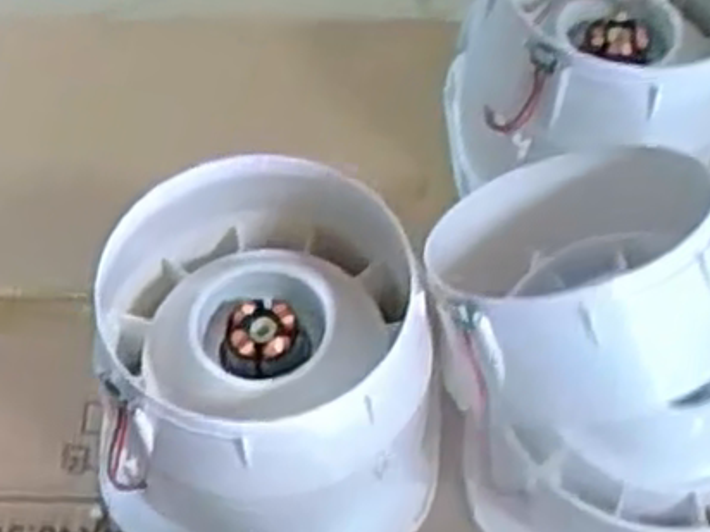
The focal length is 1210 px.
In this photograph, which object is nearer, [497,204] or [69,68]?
[497,204]

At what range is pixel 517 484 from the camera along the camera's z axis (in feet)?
1.459

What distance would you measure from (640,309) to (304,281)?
123 mm

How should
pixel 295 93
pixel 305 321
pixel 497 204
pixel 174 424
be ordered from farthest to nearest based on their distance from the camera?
pixel 295 93, pixel 497 204, pixel 305 321, pixel 174 424

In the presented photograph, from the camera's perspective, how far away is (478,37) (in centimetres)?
53.0

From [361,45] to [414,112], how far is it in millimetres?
43

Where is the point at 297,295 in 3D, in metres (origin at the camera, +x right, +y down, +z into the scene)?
(-0.022, 0.011, 0.455)

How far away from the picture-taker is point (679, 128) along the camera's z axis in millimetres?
488

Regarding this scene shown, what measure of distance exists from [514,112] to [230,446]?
19.8 cm

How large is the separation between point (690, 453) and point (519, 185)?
0.139 metres

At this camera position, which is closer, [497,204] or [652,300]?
[652,300]

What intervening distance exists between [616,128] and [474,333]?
11.6cm

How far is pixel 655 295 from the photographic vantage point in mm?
416

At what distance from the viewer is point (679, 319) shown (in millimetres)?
419

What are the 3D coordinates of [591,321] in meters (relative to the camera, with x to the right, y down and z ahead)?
(0.081, 0.019, 0.416)

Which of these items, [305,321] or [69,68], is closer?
[305,321]

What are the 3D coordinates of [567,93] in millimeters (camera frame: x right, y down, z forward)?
(85, -69, 488)

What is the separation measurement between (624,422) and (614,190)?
10.9 cm

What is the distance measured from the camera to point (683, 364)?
0.423 metres

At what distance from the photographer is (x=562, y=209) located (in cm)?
50.6

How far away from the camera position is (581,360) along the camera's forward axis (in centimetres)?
42.3

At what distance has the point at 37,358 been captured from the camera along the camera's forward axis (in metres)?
0.518

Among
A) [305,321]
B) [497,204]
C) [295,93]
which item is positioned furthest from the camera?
[295,93]
